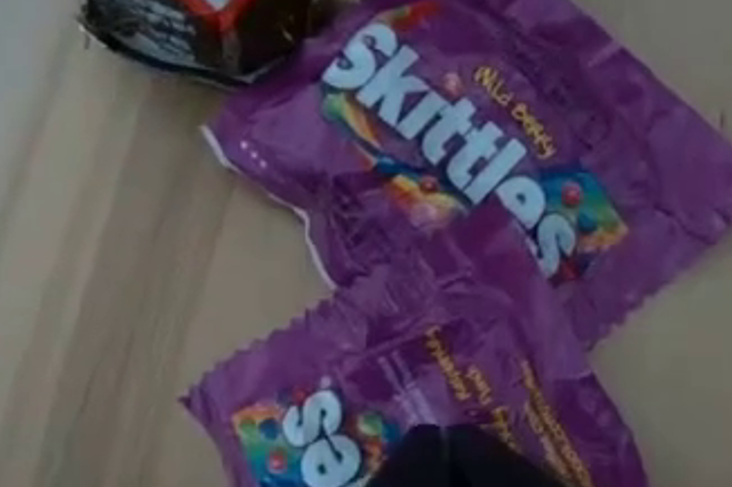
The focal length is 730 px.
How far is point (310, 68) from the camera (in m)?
0.136
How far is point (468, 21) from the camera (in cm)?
13.2
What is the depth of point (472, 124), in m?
0.128
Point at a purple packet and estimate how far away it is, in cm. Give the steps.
Location: (465, 97)
Edges: (339, 21), (630, 311)
Apparent span = sqrt((630 - 339)^2 + (311 - 21)^2) = 411 px
Actual span ≈ 7.6 cm
Distance from the camera = focal length * actual span / apparent span = 730 * 7.6 / 411 = 13.5 cm
